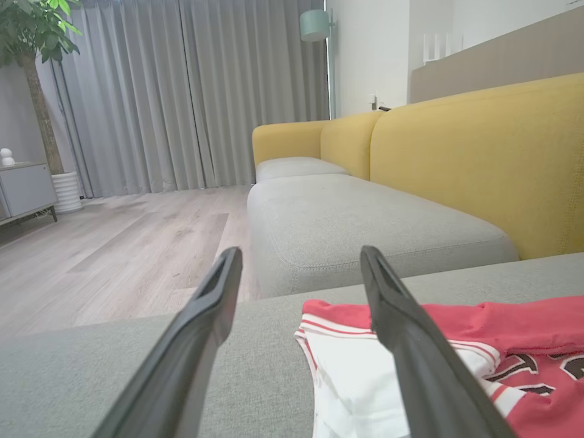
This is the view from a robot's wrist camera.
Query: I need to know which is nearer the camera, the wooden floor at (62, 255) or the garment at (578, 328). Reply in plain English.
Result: Between the wooden floor at (62, 255) and the garment at (578, 328), the lens is nearest to the garment.
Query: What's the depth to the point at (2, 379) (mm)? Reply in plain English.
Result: The camera is separated from the point at (2, 379) by 276mm.
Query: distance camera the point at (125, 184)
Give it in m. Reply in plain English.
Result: From the lens, the point at (125, 184) is about 3.419m away.
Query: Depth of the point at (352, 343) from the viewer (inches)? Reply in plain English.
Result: From the viewpoint of this photo, the point at (352, 343) is 9.3in away.
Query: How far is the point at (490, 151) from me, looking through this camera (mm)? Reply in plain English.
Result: The point at (490, 151) sits 749mm from the camera.
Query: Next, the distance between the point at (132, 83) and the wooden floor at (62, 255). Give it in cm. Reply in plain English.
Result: The segment joining the point at (132, 83) and the wooden floor at (62, 255) has a length of 228.5cm.
